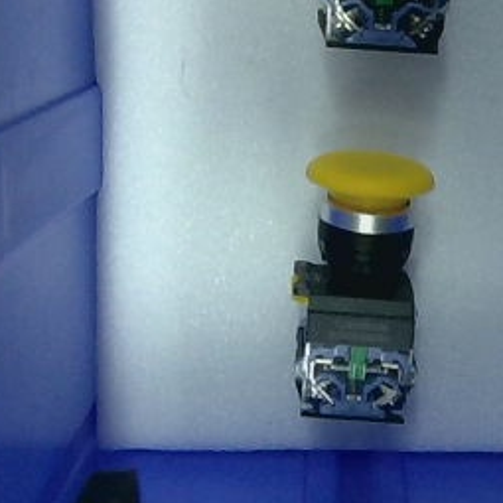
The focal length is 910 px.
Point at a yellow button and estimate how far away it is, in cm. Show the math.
Location: (365, 180)
Edges: (310, 181), (432, 181)
Apparent size = 432 − 310 = 122 px
True size ≈ 3.7 cm
Distance = focal length × true size ÷ apparent size = 910 × 3.7 ÷ 122 = 27.6 cm
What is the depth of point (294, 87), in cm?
28.8
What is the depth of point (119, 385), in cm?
30.5
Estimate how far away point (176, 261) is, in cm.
29.8
